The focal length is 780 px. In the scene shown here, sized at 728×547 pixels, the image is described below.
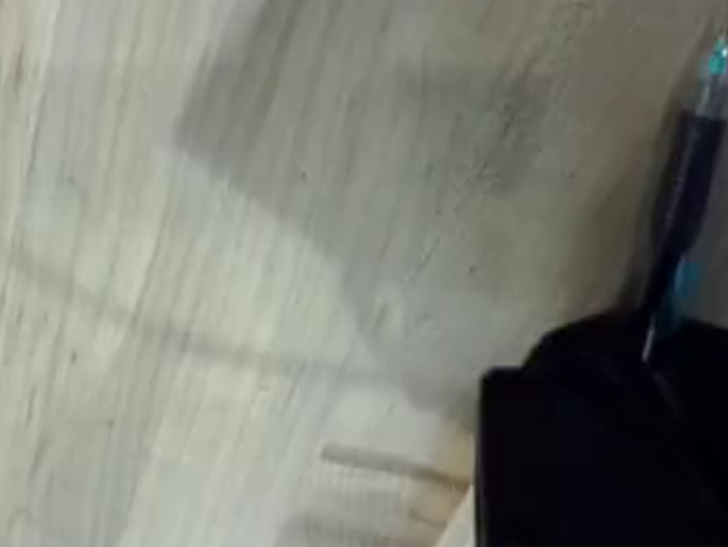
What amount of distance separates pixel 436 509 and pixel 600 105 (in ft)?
0.43

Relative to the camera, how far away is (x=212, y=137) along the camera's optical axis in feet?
0.60

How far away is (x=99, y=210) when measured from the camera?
0.642 feet

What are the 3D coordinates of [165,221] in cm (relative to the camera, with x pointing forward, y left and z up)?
(19.6, 4.7, 1.3)

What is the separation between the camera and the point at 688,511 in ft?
0.41

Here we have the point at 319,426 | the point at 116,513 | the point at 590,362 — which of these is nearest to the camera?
the point at 590,362

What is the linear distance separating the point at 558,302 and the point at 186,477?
0.12m

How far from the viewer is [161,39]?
174mm

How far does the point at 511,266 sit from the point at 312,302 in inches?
2.05

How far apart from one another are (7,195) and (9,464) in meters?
0.09

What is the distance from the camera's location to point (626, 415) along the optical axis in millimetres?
148

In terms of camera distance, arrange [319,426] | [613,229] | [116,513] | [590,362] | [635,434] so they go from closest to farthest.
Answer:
[635,434] → [590,362] → [613,229] → [319,426] → [116,513]

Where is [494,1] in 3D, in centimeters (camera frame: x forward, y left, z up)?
(16.4, -2.8, 5.8)

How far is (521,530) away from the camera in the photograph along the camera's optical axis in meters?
0.13

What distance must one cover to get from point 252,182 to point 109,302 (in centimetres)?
5.2

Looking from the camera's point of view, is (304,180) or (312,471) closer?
(304,180)

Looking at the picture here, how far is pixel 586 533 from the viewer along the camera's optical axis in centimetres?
12.2

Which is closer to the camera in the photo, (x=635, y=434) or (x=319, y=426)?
(x=635, y=434)

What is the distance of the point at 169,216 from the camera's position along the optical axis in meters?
0.20

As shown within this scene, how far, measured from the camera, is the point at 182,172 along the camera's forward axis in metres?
0.19

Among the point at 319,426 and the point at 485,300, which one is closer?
the point at 485,300

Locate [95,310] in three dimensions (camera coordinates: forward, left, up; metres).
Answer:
(0.210, 0.068, -0.010)

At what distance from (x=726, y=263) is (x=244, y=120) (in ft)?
0.41
